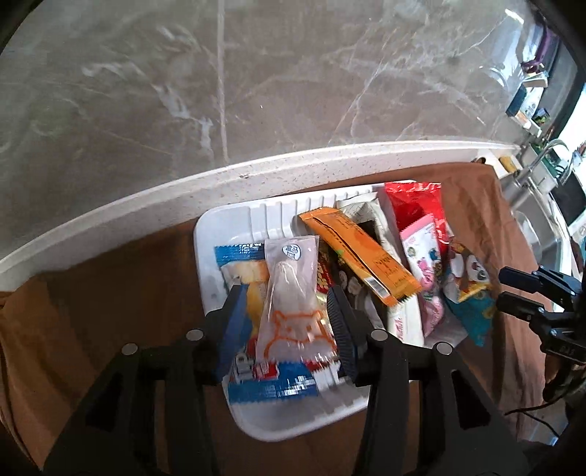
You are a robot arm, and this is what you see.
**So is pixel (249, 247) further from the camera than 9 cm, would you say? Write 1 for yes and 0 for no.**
1

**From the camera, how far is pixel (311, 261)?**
16.9 cm

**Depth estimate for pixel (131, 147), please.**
12.4 cm

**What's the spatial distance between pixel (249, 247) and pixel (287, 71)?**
14.5 cm

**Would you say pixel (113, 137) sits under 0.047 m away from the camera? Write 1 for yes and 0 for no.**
0

